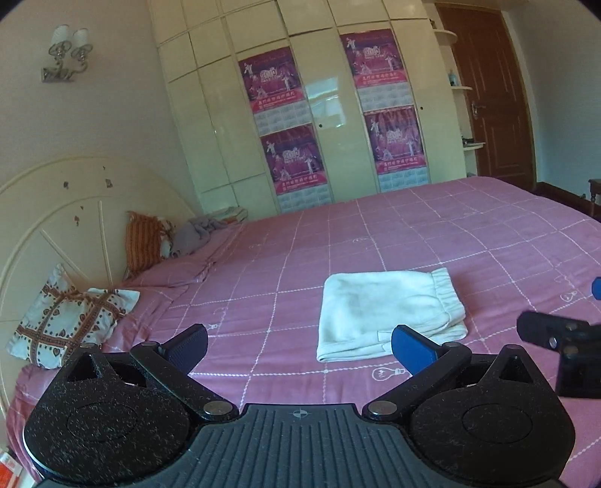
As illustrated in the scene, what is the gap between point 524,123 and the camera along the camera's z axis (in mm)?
1931

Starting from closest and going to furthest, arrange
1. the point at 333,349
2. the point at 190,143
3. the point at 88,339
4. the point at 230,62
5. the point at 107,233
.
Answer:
the point at 333,349
the point at 88,339
the point at 107,233
the point at 230,62
the point at 190,143

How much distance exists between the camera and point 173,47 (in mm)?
1527

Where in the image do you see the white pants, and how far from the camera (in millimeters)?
(387, 312), 543 millimeters

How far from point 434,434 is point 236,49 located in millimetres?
2208

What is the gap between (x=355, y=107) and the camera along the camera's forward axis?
1.724 metres

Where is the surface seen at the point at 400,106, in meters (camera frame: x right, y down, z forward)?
(0.705, -1.079, 1.684)

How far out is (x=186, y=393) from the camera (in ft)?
0.215

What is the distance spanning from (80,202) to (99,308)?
0.521 meters

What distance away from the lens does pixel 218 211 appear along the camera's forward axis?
6.847 feet

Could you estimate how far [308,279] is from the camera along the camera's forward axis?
0.802 metres

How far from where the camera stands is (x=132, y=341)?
705 mm

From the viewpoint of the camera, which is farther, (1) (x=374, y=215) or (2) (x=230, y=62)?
(2) (x=230, y=62)

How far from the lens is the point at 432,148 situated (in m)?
1.787

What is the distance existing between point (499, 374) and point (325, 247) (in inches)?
36.19

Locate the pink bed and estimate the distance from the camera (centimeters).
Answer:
(432,233), 84.6 centimeters

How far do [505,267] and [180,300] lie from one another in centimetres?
98.0

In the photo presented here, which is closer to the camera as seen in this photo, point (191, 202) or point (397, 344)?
point (397, 344)

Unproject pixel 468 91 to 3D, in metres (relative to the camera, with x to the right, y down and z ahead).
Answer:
(1.552, -1.550, 1.902)

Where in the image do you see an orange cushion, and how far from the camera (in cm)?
(145, 244), 116.8 cm

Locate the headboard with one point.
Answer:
(56, 210)
